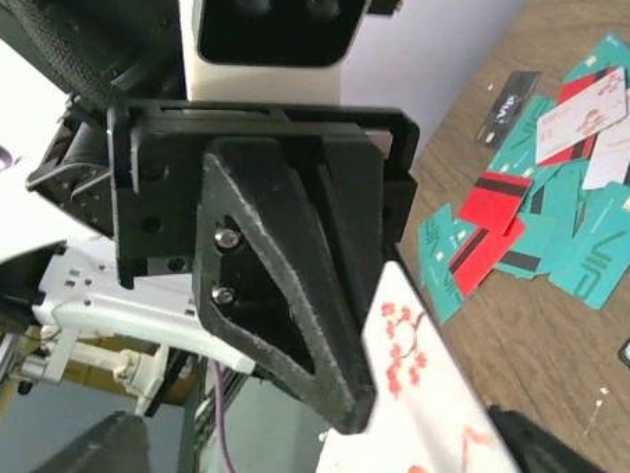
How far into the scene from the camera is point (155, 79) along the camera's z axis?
0.214 metres

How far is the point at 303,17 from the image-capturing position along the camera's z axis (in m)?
0.136

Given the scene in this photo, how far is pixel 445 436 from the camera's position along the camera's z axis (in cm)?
9.1

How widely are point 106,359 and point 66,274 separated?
100.7 centimetres

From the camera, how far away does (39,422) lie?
3615mm

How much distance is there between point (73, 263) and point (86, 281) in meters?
0.020

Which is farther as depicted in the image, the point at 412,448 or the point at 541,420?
the point at 541,420

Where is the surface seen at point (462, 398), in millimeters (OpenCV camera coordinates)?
(24, 26, 87)

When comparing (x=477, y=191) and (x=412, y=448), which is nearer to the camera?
(x=412, y=448)

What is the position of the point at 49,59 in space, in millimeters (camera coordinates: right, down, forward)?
(-106, -71, 214)

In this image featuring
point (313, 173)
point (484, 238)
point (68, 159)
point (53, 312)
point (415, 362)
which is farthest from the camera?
point (484, 238)

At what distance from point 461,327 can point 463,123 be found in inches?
10.28

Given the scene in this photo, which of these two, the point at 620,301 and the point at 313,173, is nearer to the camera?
the point at 313,173

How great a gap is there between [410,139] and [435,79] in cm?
57.1

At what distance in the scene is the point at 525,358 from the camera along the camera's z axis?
410 mm

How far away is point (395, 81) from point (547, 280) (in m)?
0.387

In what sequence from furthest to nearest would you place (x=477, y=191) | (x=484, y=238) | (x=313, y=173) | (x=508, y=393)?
(x=477, y=191), (x=484, y=238), (x=508, y=393), (x=313, y=173)

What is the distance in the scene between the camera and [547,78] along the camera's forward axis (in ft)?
1.724

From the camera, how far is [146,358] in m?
1.455

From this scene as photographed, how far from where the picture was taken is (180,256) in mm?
179

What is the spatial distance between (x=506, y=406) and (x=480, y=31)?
0.488 m

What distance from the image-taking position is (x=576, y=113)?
465mm

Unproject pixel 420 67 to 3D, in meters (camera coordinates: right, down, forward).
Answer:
(0.137, -0.220, 0.711)
